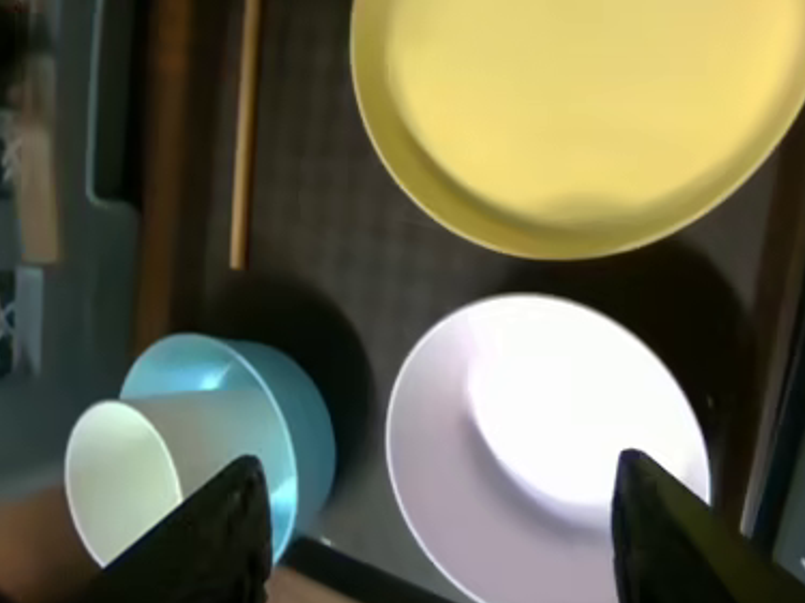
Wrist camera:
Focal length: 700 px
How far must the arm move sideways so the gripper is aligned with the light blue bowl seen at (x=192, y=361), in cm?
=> Something like 11.6 cm left.
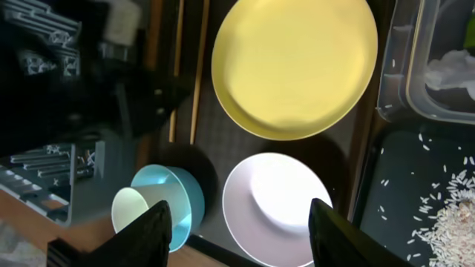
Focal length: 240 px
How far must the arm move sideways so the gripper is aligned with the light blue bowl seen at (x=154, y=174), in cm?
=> Something like 11.7 cm left.
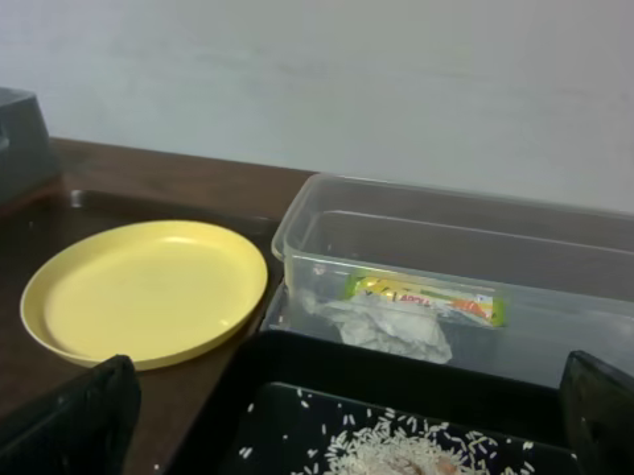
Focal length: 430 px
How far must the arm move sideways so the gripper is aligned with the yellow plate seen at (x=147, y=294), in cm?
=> Something like 16.5 cm left.
